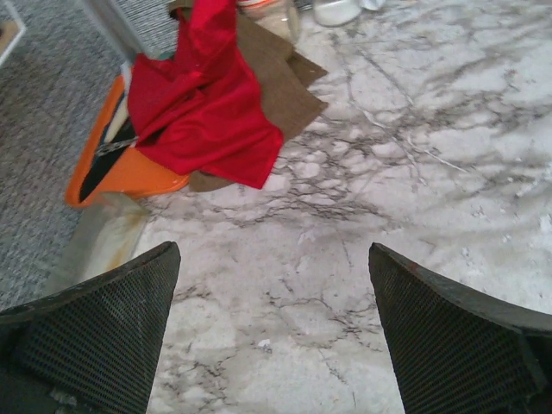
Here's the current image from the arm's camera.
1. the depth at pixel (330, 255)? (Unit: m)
about 0.321 m
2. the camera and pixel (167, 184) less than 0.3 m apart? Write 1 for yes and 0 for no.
0
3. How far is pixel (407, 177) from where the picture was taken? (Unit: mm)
about 337 mm
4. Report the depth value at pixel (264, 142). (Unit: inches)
about 16.3 in
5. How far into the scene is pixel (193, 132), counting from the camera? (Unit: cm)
about 40.7 cm
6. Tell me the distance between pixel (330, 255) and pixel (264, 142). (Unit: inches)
about 6.7 in
